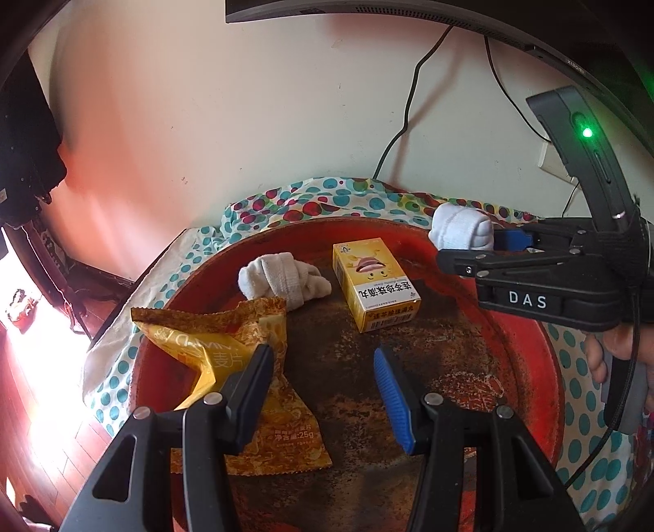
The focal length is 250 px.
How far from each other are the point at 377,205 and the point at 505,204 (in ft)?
0.835

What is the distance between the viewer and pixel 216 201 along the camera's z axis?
52.4cm

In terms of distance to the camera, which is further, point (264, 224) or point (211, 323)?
point (264, 224)

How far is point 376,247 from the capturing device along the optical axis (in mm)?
235

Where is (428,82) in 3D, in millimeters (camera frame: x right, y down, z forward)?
(161, -302, 265)

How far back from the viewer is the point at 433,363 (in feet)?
0.594

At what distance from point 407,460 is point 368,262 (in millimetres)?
164

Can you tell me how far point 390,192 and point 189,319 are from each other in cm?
33.7

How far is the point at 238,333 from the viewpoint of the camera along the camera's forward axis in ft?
0.504

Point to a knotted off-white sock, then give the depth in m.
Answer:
(282, 279), 0.193 m

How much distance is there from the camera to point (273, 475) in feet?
0.403

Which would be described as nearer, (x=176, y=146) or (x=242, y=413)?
(x=242, y=413)

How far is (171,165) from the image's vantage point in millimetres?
479

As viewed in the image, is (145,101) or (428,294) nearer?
(428,294)

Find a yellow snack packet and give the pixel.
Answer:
[241,364]

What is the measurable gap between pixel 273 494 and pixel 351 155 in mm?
452

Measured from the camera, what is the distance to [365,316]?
0.187m

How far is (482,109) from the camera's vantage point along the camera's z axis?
0.262 meters

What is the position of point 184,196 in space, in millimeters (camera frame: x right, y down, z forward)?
(-348, -216, 536)

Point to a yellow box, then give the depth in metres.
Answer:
(375,290), 0.197 metres
